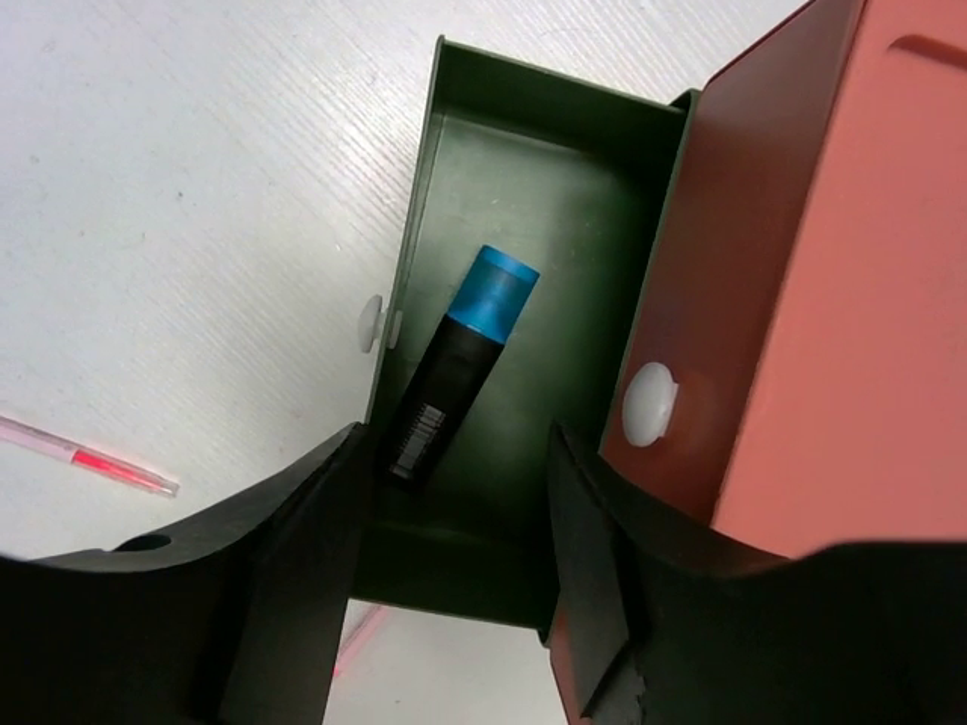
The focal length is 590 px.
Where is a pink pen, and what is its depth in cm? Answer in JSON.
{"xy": [62, 449], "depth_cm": 31.2}
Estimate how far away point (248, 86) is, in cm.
29.9
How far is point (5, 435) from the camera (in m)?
0.308
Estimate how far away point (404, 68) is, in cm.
30.5
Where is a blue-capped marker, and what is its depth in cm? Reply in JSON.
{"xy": [475, 328], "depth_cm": 23.4}
